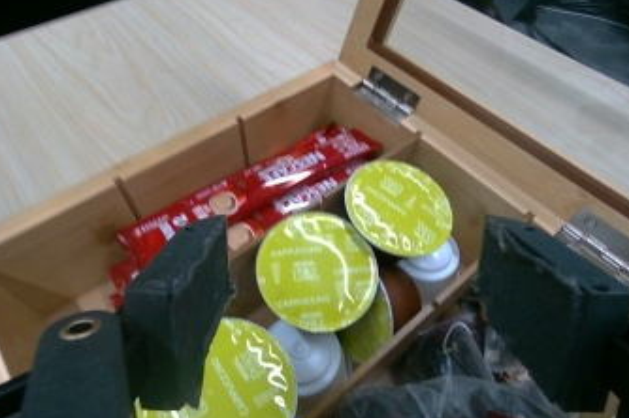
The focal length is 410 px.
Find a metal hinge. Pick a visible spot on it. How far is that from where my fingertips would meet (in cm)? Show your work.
Where the fingertips would meet: pixel (349, 238), depth ≈ 11.2 cm
Metal hinge: pixel (381, 89), depth ≈ 24.3 cm
Ahead = object depth - fingertip depth = 24.3 - 11.2 = 13.1 cm
Right of the fingertips ≈ 2.9 cm
Down from the fingertips ≈ -8.1 cm
Straight-line distance = √(ahead² + right² + down²) = √(13.1² + 2.9² + (-8.1)²) = 15.7 cm
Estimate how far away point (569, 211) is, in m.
0.189
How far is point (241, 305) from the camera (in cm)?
20.1
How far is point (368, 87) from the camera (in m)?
0.246
